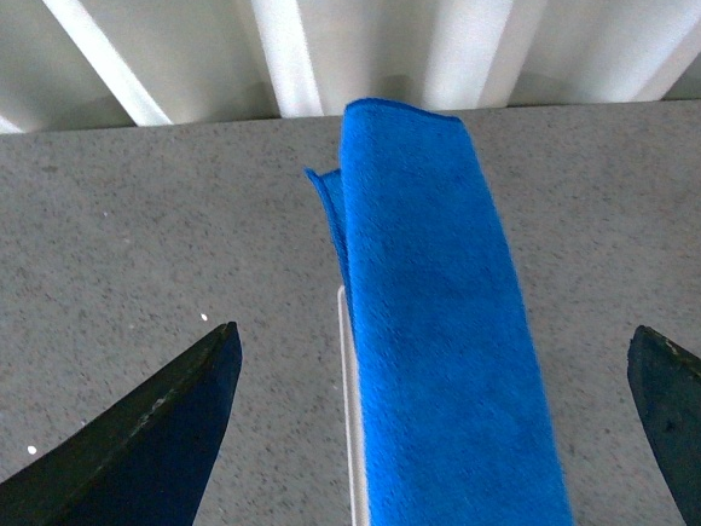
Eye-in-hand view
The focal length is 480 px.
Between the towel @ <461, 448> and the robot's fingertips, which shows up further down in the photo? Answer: The towel @ <461, 448>.
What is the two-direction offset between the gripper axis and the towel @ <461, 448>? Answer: 2.2 centimeters right / 10.5 centimeters down.
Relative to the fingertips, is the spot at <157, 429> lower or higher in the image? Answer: Lower.
